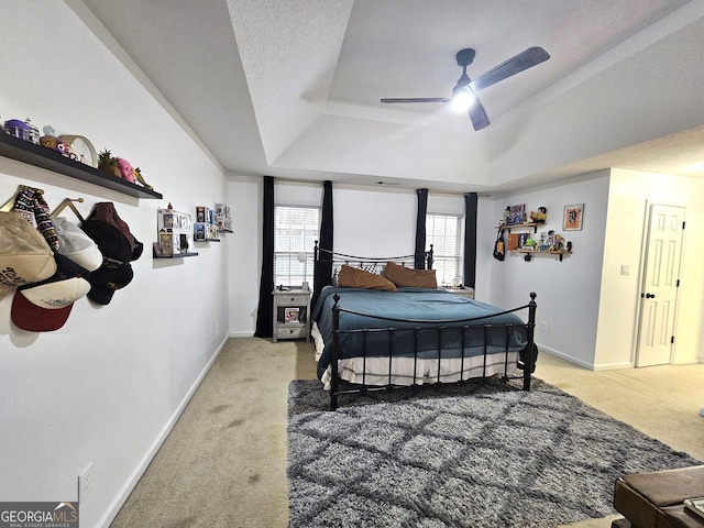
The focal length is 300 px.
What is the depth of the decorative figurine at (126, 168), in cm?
142.9
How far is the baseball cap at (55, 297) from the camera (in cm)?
97.9
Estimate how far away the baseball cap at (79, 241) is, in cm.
108.3
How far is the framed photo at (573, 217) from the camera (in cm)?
373.4
